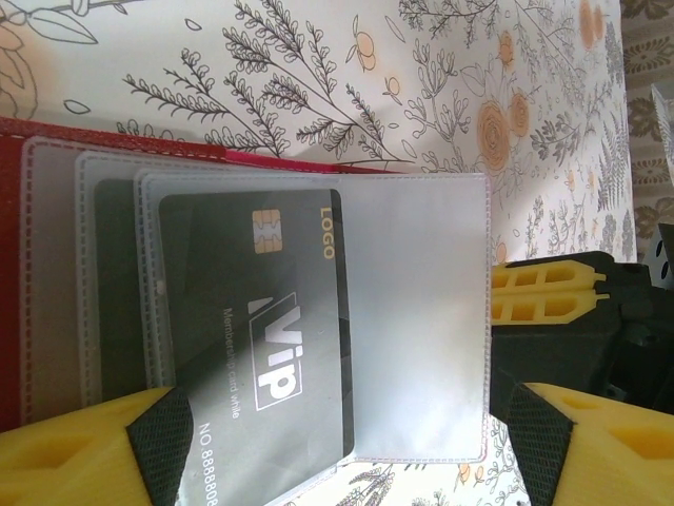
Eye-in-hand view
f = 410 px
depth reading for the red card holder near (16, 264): 7.4 centimeters
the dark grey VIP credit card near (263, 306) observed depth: 10.4 centimeters
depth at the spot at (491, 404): 14.9 centimeters
